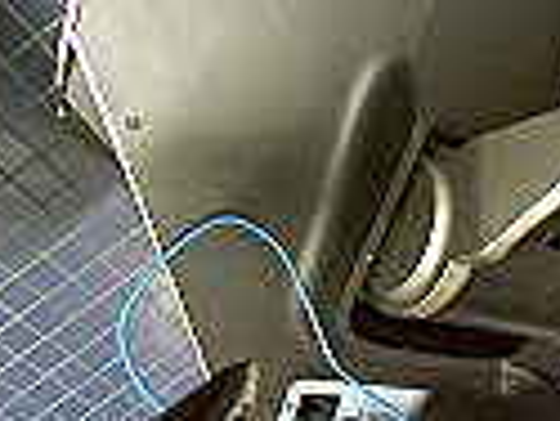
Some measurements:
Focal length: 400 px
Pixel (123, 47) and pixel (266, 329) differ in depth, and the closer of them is pixel (123, 47).
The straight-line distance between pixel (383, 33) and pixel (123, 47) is 0.176 m.
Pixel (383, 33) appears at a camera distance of 0.289 m.
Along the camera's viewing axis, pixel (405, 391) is 0.372 m out.
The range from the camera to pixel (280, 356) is 0.333 m.
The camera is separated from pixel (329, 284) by 0.308 m.
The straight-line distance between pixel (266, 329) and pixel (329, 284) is 0.064 m.
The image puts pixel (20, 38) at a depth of 0.507 m.
